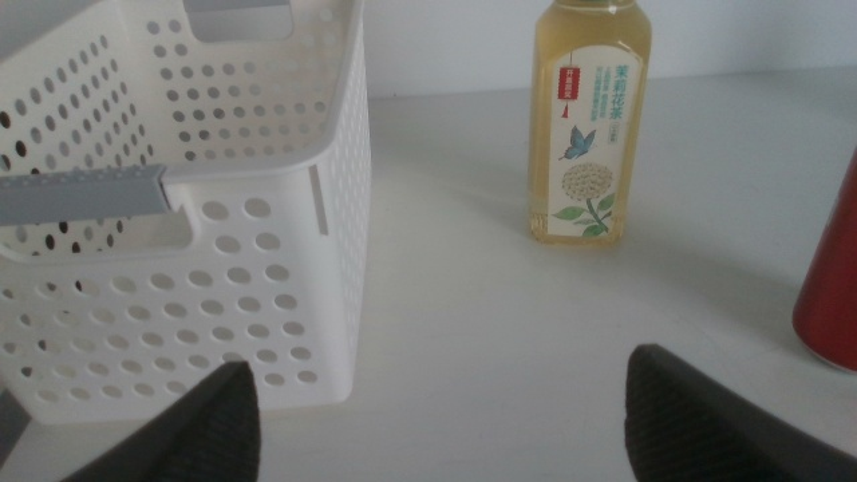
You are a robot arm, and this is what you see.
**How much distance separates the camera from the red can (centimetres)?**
27.9 cm

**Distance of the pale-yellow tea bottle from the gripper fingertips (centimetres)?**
24.4 cm

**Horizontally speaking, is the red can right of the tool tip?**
yep

